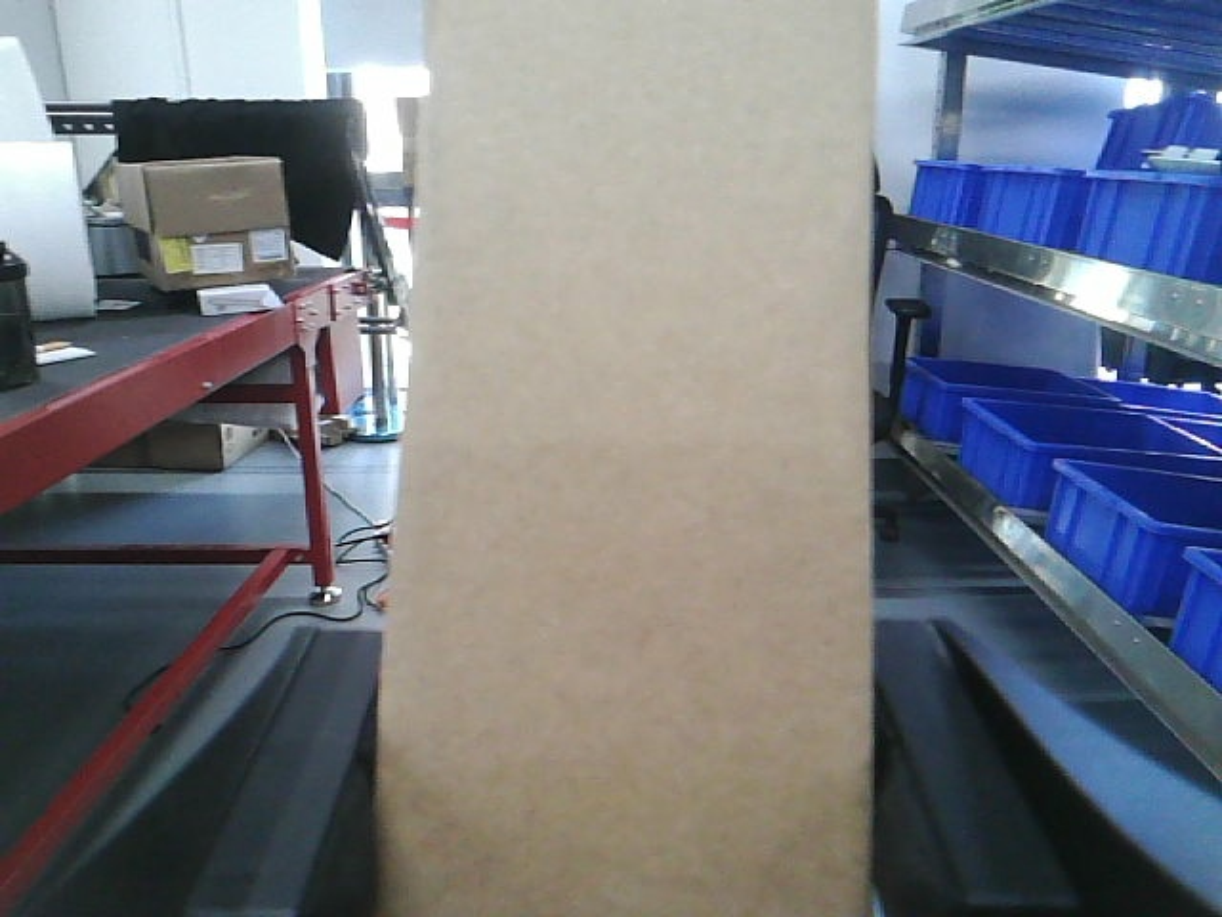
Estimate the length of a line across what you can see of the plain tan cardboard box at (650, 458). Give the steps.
Physical size ≈ 4.2 cm
Opposite edges: (404, 456), (870, 460)
Size in the image = √((870 − 404)² + (460 − 456)²) = 466 px
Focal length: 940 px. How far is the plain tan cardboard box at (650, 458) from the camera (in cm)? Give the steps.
Depth = focal length × physical size ÷ size in the image = 940 × 4.2 ÷ 466 = 8.5 cm
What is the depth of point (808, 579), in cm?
8.4
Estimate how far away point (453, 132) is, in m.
0.088
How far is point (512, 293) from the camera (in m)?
0.087
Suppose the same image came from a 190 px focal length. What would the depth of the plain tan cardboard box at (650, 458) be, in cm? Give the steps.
Depth = focal length × physical size ÷ size in the image = 190 × 4.2 ÷ 466 = 1.7 cm
